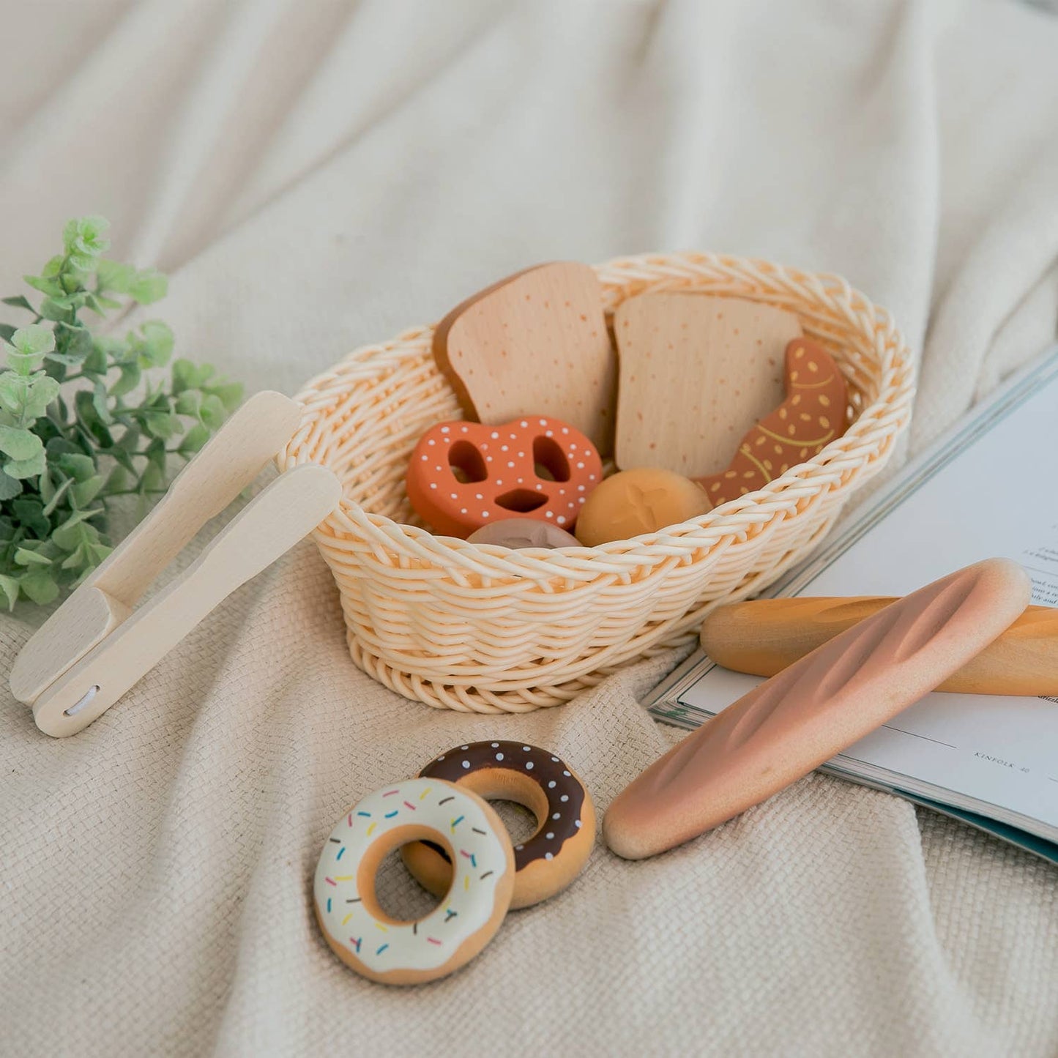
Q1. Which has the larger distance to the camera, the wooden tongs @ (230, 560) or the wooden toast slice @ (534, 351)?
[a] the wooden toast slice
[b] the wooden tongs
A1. [a] the wooden toast slice

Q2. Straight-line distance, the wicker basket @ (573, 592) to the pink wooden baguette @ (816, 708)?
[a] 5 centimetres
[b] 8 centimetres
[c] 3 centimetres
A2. [b] 8 centimetres

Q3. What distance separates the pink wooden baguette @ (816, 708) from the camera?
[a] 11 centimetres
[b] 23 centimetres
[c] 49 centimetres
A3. [c] 49 centimetres

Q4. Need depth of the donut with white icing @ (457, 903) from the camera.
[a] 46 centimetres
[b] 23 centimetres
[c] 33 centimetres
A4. [a] 46 centimetres

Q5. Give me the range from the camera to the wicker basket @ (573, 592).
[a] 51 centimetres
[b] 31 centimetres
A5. [a] 51 centimetres

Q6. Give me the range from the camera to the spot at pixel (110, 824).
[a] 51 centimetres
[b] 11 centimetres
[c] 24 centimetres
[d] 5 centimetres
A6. [a] 51 centimetres

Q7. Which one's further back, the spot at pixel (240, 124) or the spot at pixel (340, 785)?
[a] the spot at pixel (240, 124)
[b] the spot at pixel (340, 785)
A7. [a] the spot at pixel (240, 124)

